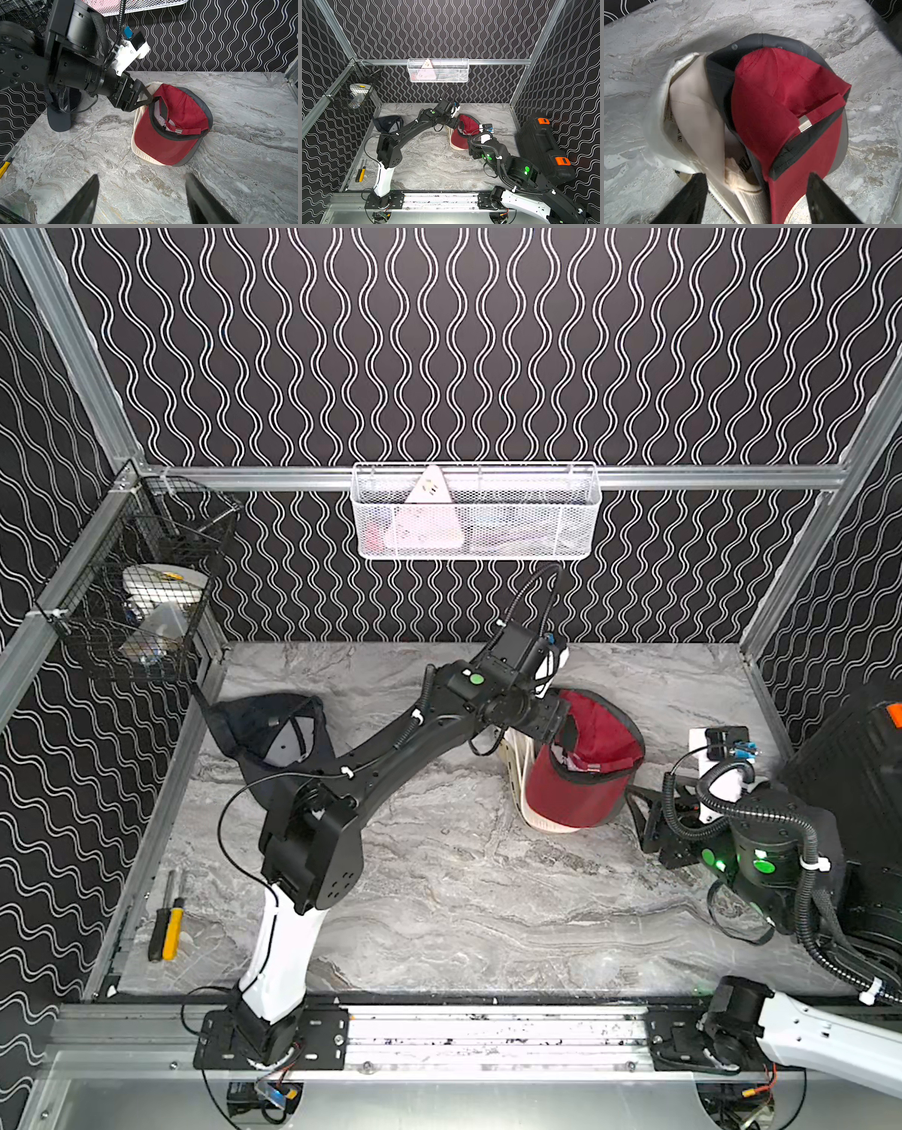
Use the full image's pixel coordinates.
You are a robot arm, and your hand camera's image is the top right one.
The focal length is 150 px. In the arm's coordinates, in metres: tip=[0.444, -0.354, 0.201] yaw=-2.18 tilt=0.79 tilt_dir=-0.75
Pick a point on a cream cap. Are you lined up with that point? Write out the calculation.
Cream cap: pixel (688, 98)
Going straight down, the gripper lands at: (742, 160)
Error right in the picture ≈ -0.064 m
Error up in the picture ≈ 0.066 m
Picture right, in the arm's axes = (cos(yaw), sin(yaw)) = (cos(-2.18), sin(-2.18)) = (-0.572, -0.820)
Picture up, in the arm's axes = (-sin(yaw), cos(yaw)) = (0.820, -0.572)
Move = error right × picture right + error up × picture up = -0.064 × (-0.572, -0.820) + 0.066 × (0.820, -0.572) = (0.091, 0.015) m
Target = tip + move = (0.444, -0.354) + (0.091, 0.015) = (0.535, -0.339) m
Length of the move = √(0.091² + 0.015²) = 0.092 m
Lined up (within 0.02 m)? 0.092 ≥ 0.02, so no
